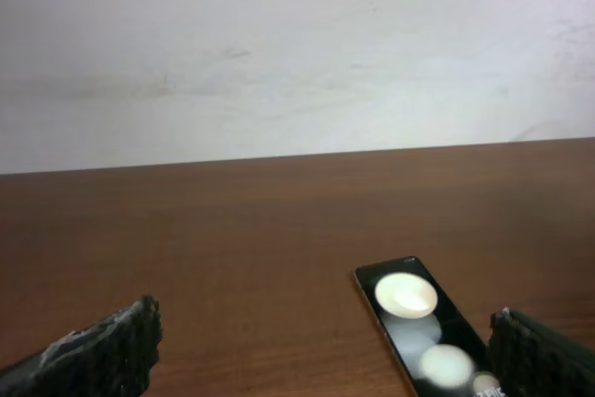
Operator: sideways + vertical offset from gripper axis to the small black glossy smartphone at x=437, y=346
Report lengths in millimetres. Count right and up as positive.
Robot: (84, -157)
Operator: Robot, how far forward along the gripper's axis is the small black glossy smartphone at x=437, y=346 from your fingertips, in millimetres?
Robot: 132
